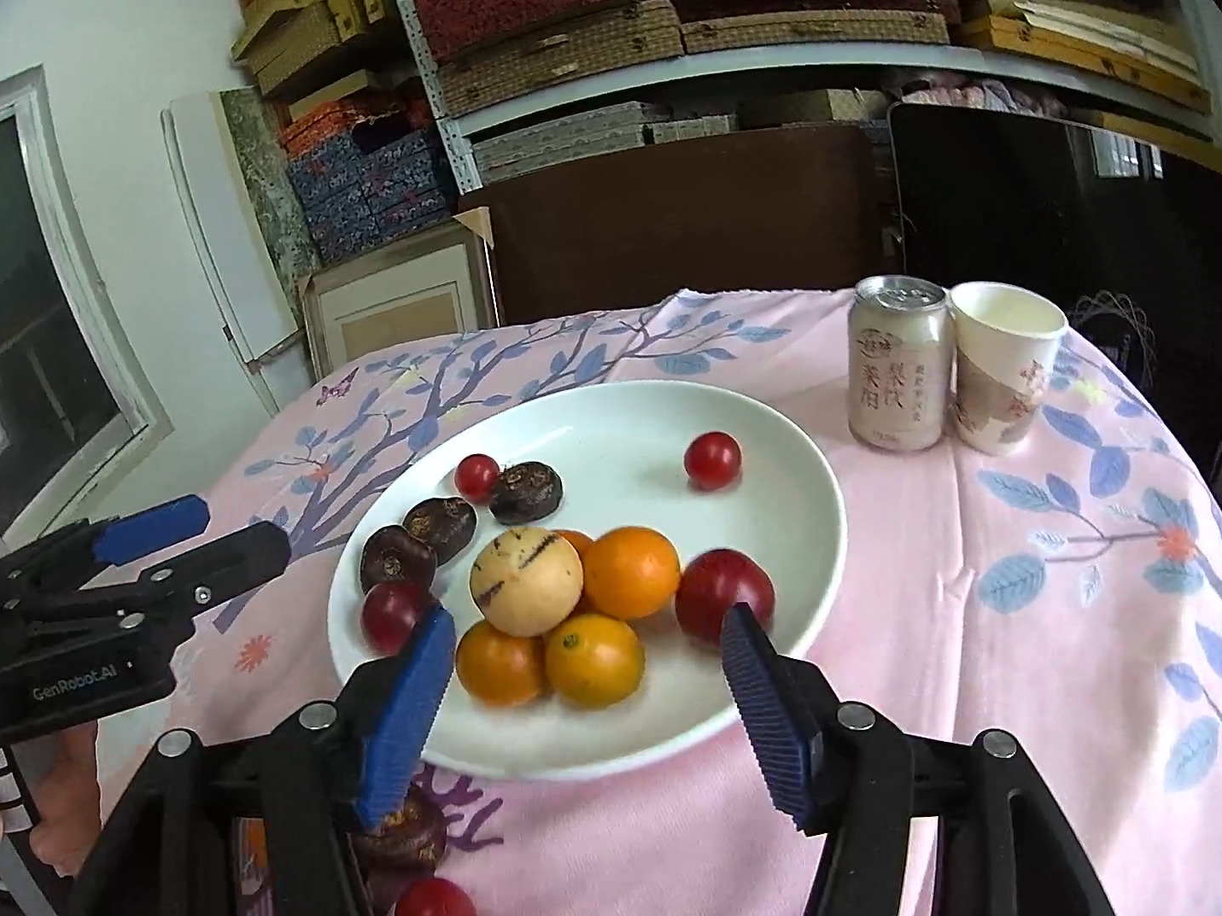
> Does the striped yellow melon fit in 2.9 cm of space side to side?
No.
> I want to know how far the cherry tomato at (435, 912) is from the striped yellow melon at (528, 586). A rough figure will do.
About 12 cm.
